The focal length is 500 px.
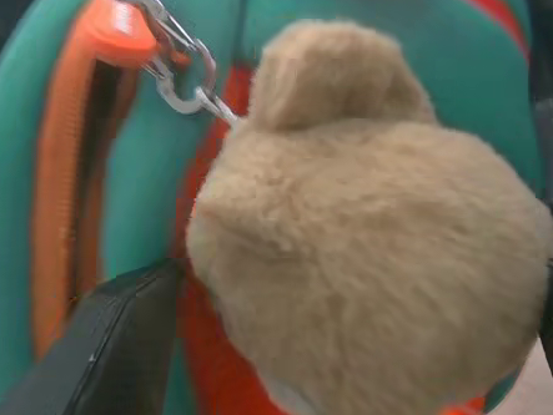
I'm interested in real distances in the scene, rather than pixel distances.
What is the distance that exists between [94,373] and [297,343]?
3.3 centimetres

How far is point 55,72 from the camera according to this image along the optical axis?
0.10 m

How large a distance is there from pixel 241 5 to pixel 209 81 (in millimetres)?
19

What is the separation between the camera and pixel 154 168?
0.313ft

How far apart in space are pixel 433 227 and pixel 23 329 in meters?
0.08

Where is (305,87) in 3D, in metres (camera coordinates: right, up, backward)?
(0.005, 0.020, -0.082)

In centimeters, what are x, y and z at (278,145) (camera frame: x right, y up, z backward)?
(0.0, 1.0, -8.4)

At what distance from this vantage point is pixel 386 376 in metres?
0.08

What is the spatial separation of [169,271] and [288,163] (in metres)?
0.03

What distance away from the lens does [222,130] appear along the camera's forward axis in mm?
96

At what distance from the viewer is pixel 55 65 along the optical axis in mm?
100

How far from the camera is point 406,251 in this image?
7.6cm

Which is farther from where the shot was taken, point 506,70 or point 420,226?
point 506,70

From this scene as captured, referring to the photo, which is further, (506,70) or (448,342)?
(506,70)

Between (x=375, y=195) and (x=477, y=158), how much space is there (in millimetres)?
22

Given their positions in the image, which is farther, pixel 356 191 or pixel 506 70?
pixel 506 70

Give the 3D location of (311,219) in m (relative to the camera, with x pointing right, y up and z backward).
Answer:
(0.006, -0.002, -0.078)

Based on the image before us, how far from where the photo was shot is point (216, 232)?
83 millimetres

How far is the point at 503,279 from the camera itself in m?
0.08

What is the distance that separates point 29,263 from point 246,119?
5.3 cm

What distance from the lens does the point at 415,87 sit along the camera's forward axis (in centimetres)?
9.2
